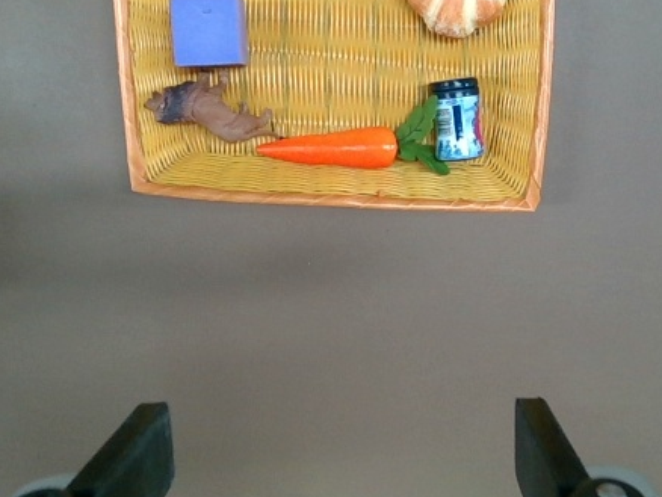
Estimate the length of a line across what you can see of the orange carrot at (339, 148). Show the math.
Physical size ≈ 14.1 cm
Endpoints: (257, 148), (396, 148)
Apparent size = 396 − 257 = 139 px
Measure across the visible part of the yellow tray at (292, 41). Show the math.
Physical size ≈ 39.7 cm
Endpoints: (116, 33), (552, 55)
Apparent size = √((552 − 116)² + (55 − 33)²) = 437 px
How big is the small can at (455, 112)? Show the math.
Physical size ≈ 7.6 cm
Endpoints: (453, 80), (460, 158)
Apparent size = √((460 − 453)² + (158 − 80)²) = 78 px
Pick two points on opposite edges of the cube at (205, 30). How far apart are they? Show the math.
Physical size ≈ 6.4 cm
Endpoints: (173, 30), (245, 30)
Apparent size = 245 − 173 = 72 px
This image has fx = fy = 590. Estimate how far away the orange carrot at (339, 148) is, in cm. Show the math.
Distance = focal length × physical size ÷ apparent size = 590 × 14.1 ÷ 139 = 59.8 cm
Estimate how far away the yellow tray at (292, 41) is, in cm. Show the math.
Distance = focal length × physical size ÷ apparent size = 590 × 39.7 ÷ 437 = 53.6 cm
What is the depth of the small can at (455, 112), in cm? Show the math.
Distance = focal length × physical size ÷ apparent size = 590 × 7.6 ÷ 78 = 57.5 cm
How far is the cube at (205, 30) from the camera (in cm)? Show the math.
Distance = focal length × physical size ÷ apparent size = 590 × 6.4 ÷ 72 = 52.4 cm
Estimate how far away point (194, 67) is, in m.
0.583
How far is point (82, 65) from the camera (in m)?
0.593
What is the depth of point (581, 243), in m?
0.642
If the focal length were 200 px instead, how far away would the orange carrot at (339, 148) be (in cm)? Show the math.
Distance = focal length × physical size ÷ apparent size = 200 × 14.1 ÷ 139 = 20.3 cm
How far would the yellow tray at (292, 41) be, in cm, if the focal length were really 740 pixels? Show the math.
Distance = focal length × physical size ÷ apparent size = 740 × 39.7 ÷ 437 = 67.2 cm
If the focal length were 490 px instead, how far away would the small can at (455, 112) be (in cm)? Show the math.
Distance = focal length × physical size ÷ apparent size = 490 × 7.6 ÷ 78 = 47.7 cm
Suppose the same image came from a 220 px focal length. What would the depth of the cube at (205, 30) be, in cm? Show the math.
Distance = focal length × physical size ÷ apparent size = 220 × 6.4 ÷ 72 = 19.6 cm
